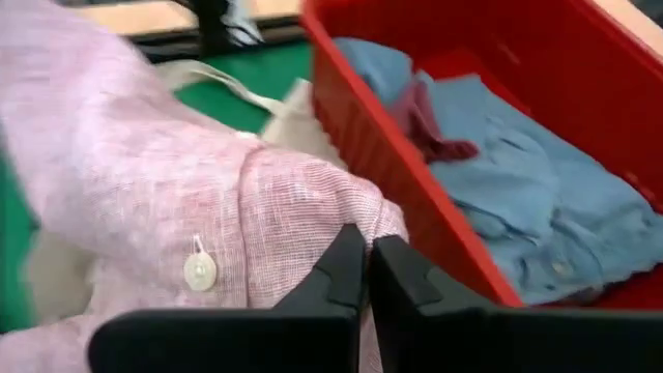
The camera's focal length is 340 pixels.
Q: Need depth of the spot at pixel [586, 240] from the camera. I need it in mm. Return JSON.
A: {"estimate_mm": 509}
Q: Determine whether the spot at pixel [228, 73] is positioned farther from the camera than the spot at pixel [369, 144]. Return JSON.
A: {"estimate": true}
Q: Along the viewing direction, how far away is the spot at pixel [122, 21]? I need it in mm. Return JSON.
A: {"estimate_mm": 641}
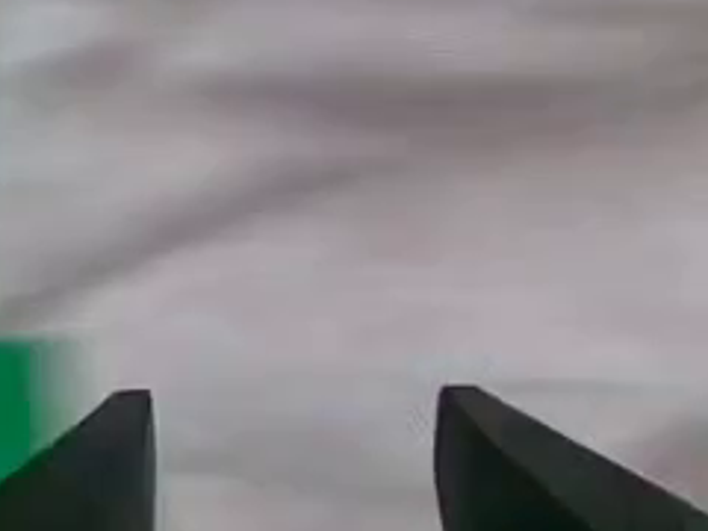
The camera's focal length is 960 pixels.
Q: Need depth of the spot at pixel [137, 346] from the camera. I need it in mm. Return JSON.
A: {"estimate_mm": 182}
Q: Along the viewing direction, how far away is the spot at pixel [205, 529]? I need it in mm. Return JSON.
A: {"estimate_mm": 185}
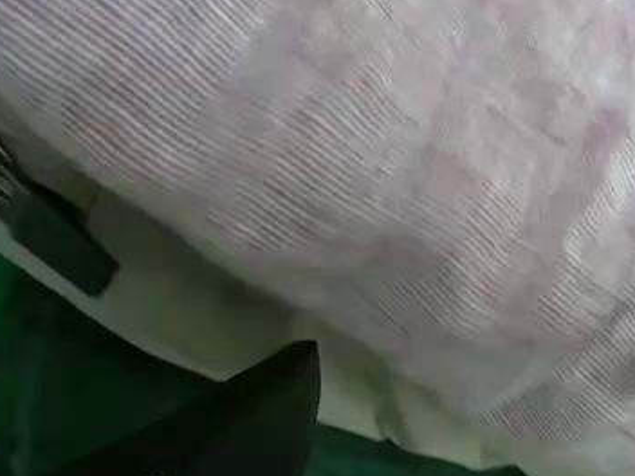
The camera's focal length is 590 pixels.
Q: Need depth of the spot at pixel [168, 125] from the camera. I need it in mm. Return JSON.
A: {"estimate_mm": 83}
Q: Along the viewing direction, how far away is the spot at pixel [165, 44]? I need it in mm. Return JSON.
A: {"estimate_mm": 81}
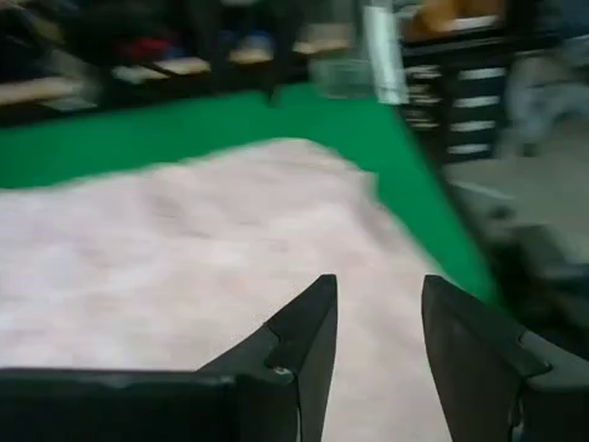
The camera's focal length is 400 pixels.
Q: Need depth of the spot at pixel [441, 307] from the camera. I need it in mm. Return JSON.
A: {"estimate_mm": 84}
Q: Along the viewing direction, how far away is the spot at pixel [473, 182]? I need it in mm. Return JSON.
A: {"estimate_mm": 1685}
